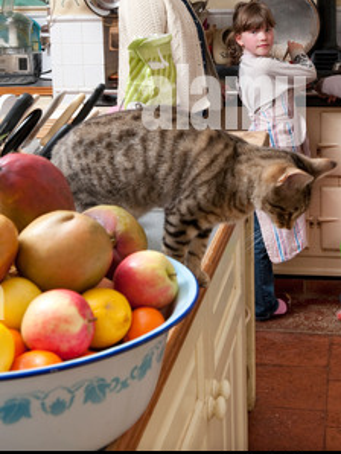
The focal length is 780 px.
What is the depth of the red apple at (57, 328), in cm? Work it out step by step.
Opposite edges: (20, 325), (95, 325)
Physical size ≈ 7.7 cm
Size in the image = 95 - 20 = 75 px
Distance from the camera = focal length * physical size / size in the image = 780 * 7.7 / 75 = 80.1 cm
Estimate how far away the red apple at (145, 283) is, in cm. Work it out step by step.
Opposite edges: (113, 280), (177, 280)
Physical size ≈ 7.8 cm
Size in the image = 177 - 113 = 64 px
Distance from the camera = focal length * physical size / size in the image = 780 * 7.8 / 64 = 95.1 cm
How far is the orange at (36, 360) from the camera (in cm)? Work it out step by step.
Opposite edges: (11, 368), (61, 360)
Physical size ≈ 5.1 cm
Size in the image = sqrt((61 - 11)^2 + (368 - 360)^2) = 51 px
Distance from the camera = focal length * physical size / size in the image = 780 * 5.1 / 51 = 78.0 cm
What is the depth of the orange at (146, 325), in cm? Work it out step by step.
Opposite edges: (124, 337), (164, 318)
Physical size ≈ 5.1 cm
Size in the image = sqrt((164 - 124)^2 + (337 - 318)^2) = 44 px
Distance from the camera = focal length * physical size / size in the image = 780 * 5.1 / 44 = 90.4 cm
